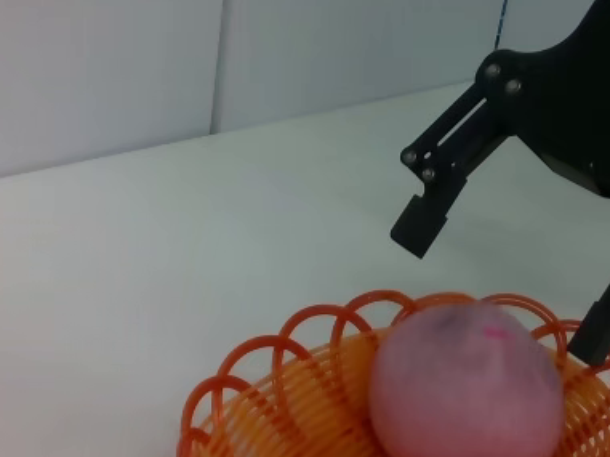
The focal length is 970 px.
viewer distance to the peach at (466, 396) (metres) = 0.301
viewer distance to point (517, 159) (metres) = 0.678
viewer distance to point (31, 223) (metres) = 0.484
